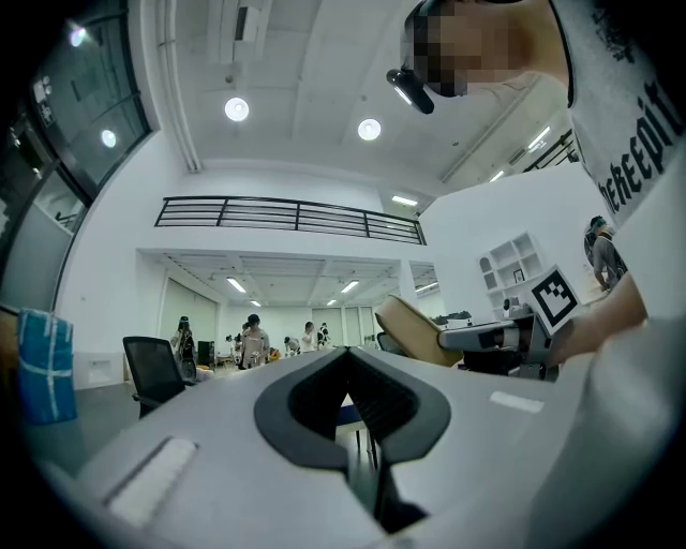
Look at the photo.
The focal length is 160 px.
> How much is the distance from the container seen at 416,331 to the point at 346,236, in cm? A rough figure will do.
approximately 280 centimeters
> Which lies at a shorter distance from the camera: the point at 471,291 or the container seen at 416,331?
the container seen at 416,331
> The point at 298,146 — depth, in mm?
approximately 3394 millimeters
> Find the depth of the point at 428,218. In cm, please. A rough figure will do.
approximately 359 centimeters
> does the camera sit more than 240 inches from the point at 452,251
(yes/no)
no
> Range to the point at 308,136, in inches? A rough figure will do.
approximately 137 inches
